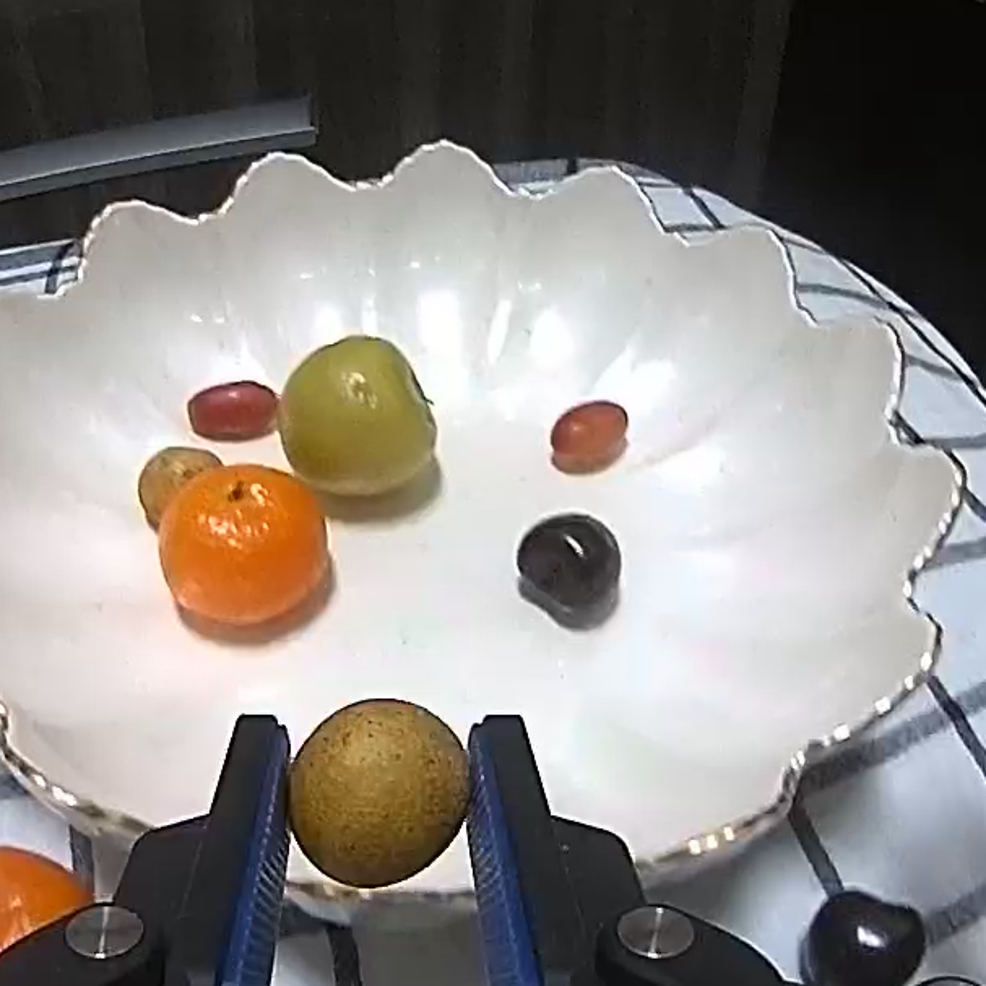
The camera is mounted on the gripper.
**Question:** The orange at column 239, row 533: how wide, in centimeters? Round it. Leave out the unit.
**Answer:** 4

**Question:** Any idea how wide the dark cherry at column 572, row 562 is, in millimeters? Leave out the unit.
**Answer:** 27

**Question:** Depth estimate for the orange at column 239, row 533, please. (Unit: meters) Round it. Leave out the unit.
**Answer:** 0.26

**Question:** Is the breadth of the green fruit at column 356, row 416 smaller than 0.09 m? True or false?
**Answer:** true

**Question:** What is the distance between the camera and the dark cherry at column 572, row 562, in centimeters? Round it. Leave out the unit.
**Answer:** 26

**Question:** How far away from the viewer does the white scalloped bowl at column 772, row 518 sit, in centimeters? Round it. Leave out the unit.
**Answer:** 28

